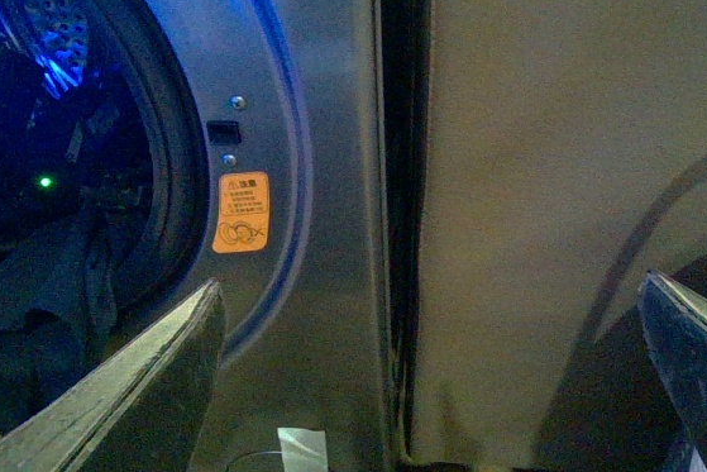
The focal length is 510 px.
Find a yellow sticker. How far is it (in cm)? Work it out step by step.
Location: (243, 224)
Opposite edges: (219, 210), (268, 214)
Span in pixels = √((268 - 219)² + (214 - 210)²) = 49 px
Real span ≈ 3.2 cm
Distance from the camera = focal length · real span / span in pixels = 510 · 3.2 / 49 = 33.3 cm
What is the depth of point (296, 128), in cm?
28.3
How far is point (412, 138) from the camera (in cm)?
31.3
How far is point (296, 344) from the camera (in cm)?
37.1
